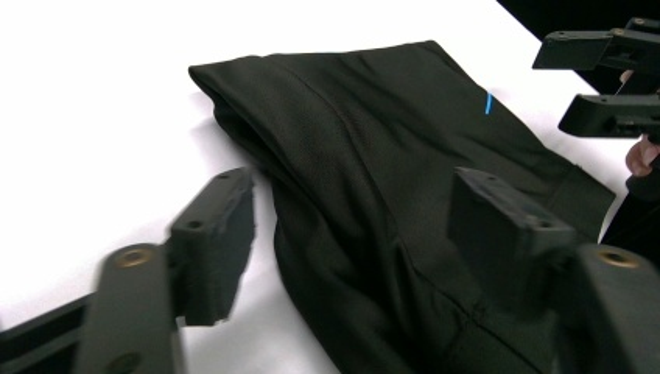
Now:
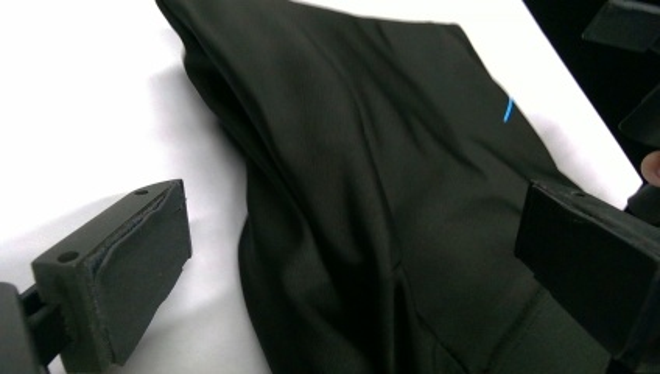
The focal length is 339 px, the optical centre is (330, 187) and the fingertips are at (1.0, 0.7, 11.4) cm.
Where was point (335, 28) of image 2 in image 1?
[322, 67]
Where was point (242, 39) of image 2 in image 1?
[253, 90]
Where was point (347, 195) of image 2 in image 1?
[344, 186]
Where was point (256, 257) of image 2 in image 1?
[287, 244]
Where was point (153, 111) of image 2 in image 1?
[198, 155]
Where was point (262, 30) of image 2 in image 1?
[266, 81]
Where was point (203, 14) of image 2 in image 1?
[224, 79]
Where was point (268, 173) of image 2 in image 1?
[286, 182]
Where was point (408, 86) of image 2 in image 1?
[392, 100]
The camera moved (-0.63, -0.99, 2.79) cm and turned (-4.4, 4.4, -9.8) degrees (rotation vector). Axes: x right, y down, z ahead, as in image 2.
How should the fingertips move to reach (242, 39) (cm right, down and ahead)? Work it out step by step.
In image 1: (253, 90)
Lens distortion: small
Corrected for the turn = (253, 90) rotated by (4.4, -4.4, 9.8) degrees = (244, 44)
Parallax in y = 44 − 39 = 5 px, too small to triangulate
Estimated depth ≈ 8.4 cm
Right of the camera = (x − centre x) × depth ÷ focal length = (242 − 330) × 8.4 ÷ 339 = -2.2 cm
Down from the camera = (y − centre y) × depth ÷ focal length = (39 − 187) × 8.4 ÷ 339 = -3.7 cm
Offset = (right, down, depth) − fingertips = (-2.2, -3.7, 8.4) − (1.0, 0.7, 11.4) = (-3.2, -4.4, -3.0) cm
Would closing now pinch that exact spot? no
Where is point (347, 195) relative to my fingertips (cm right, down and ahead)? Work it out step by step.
In image 1: (344, 186)
Lens distortion: small
Corrected for the turn = (344, 186) rotated by (4.4, -4.4, 9.8) degrees = (320, 160)
Parallax in y = 160 − 195 = -35 px
Pixels from centre = 160 − 187 = -27 px
Depth = (focal length × move down − pixels from centre × move ahead) ÷ parallax = (339 × (-0.99) − (-27) × 2.79) ÷ (-35) = (-335.61 − (-75.33)) ÷ (-35) = -260.28 ÷ (-35) = 7.4 cm
Right of the camera = (x − centre x) × depth ÷ focal length = (347 − 330) × 7.4 ÷ 339 = 0.4 cm
Down from the camera = (y − centre y) × depth ÷ focal length = (195 − 187) × 7.4 ÷ 339 = 0.2 cm
Offset = (right, down, depth) − fingertips = (0.4, 0.2, 7.4) − (1.0, 0.7, 11.4) = (-0.6, -0.5, -4.0) cm
Would closing now pinch that exact spot? maybe
